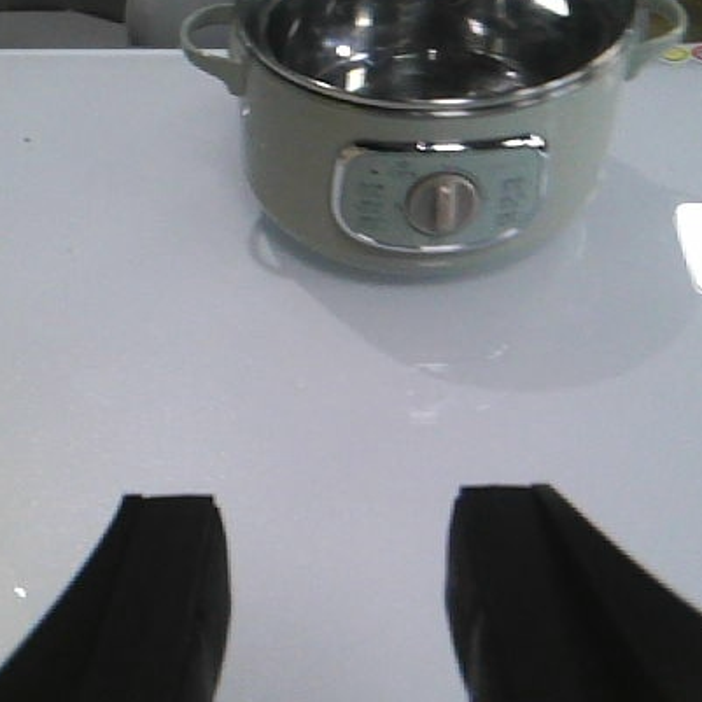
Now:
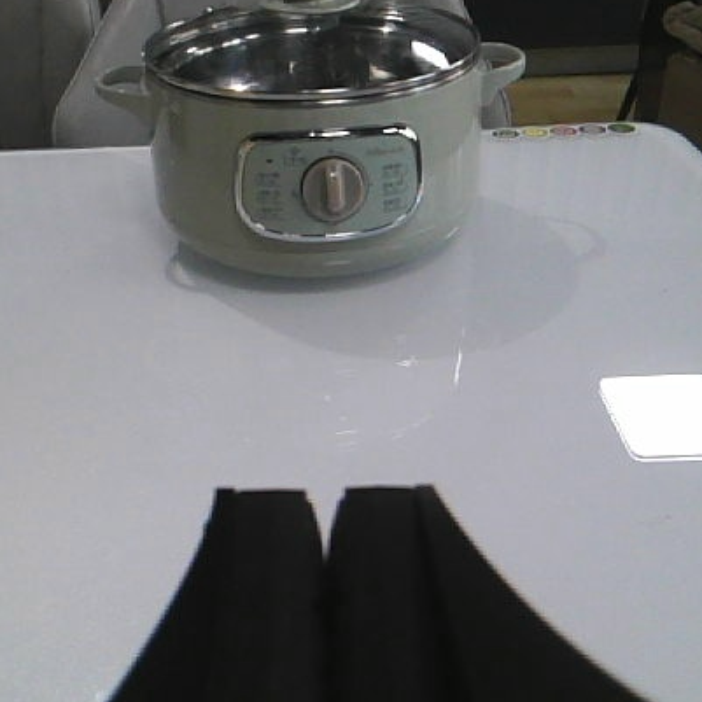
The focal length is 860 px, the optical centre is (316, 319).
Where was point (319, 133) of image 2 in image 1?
[432, 146]
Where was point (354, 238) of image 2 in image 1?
[459, 250]
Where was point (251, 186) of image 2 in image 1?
[350, 195]
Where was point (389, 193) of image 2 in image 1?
[506, 206]
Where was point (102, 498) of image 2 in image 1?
hidden
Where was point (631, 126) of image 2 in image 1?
out of view
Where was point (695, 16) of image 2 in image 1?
out of view
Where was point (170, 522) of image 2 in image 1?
[254, 598]
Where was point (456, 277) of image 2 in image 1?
[566, 277]
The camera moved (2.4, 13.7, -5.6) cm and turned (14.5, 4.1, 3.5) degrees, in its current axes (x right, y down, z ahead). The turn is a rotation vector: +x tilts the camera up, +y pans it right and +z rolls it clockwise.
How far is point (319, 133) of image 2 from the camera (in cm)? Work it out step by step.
In image 1: (432, 146)
Lens distortion: small
Corrected for the turn = (432, 146) rotated by (-14.5, -4.1, -3.5) degrees = (364, 362)
Shift in y = 362 - 133 = 229 px
Pixels from centre = 362 - 319 = 43 px
Depth = (focal length · move down - pixels from centre · move ahead) / shift = (860 · 13.7 - 43 · (-5.6)) / 229 = (11782 - (-240.8)) / 229 = 12022.8 / 229 = 52.5 cm
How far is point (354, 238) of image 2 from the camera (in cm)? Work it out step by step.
In image 1: (459, 250)
Lens distortion: small
Corrected for the turn = (459, 250) rotated by (-14.5, -4.1, -3.5) degrees = (400, 462)
Shift in y = 462 - 238 = 224 px
Pixels from centre = 462 - 319 = 143 px
Depth = (focal length · move down - pixels from centre · move ahead) / shift = (860 · 13.7 - 143 · (-5.6)) / 224 = (11782 - (-800.8)) / 224 = 12582.8 / 224 = 56.2 cm
